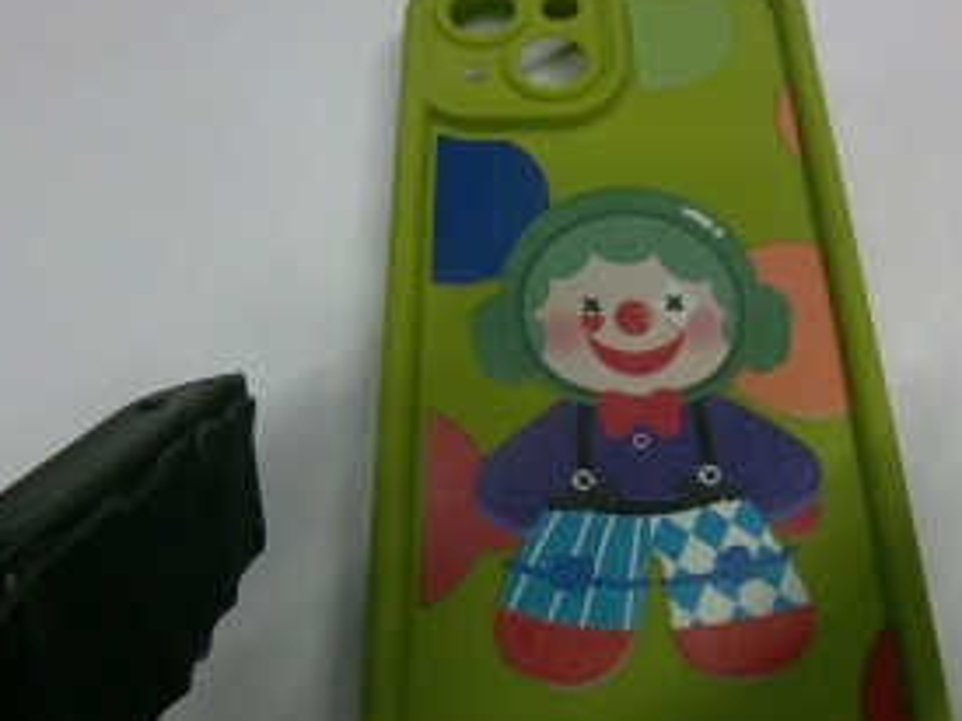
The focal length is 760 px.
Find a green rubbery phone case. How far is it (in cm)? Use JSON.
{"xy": [652, 628], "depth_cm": 10.1}
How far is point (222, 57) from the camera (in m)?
0.154
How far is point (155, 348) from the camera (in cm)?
13.0
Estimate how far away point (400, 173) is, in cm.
12.8
